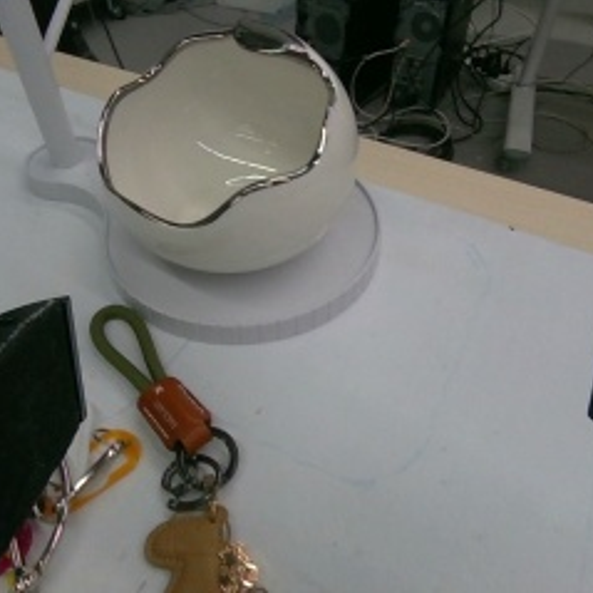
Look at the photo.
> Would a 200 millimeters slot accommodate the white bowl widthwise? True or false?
True
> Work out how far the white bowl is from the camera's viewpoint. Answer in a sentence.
The distance from the camera to the white bowl comes out to 324 millimeters.
